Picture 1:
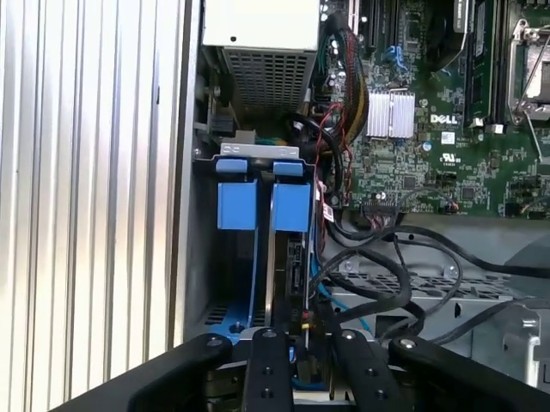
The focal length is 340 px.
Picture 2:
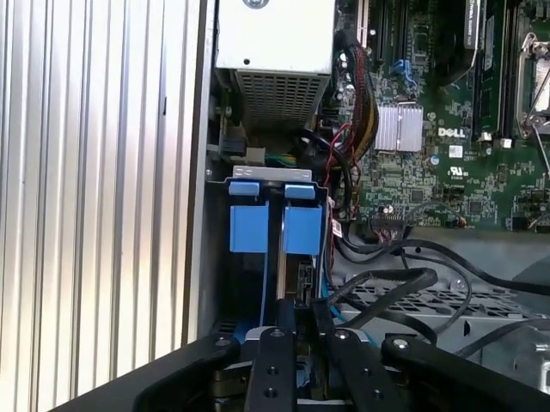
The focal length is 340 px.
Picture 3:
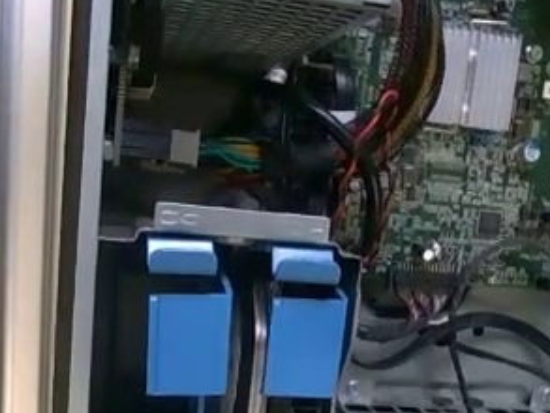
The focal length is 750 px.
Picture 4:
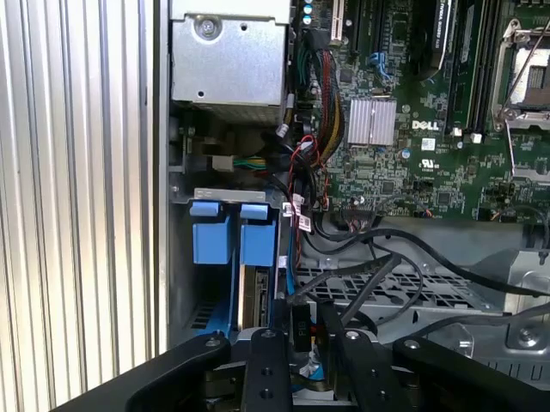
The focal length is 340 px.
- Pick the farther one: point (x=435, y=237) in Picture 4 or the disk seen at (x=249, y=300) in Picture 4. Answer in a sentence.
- Between the disk seen at (x=249, y=300) in Picture 4 and point (x=435, y=237) in Picture 4, the one that lies farther from the camera is point (x=435, y=237) in Picture 4.
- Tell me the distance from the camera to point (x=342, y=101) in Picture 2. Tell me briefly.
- The camera is separated from point (x=342, y=101) in Picture 2 by 32.1cm.
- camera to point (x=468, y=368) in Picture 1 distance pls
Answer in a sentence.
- In camera coordinates, point (x=468, y=368) in Picture 1 has a depth of 8.6cm.
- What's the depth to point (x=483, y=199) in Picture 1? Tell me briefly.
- Point (x=483, y=199) in Picture 1 appears at a camera distance of 33.0cm.
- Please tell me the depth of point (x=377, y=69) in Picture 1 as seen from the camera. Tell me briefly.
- Measured from the camera, point (x=377, y=69) in Picture 1 is 32.5cm away.
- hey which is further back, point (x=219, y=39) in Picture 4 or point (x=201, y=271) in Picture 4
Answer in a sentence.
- Comparing point (x=219, y=39) in Picture 4 with point (x=201, y=271) in Picture 4, the object at greater depth is point (x=201, y=271) in Picture 4.
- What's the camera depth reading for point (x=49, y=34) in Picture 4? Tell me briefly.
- Point (x=49, y=34) in Picture 4 is at a depth of 33.7cm.
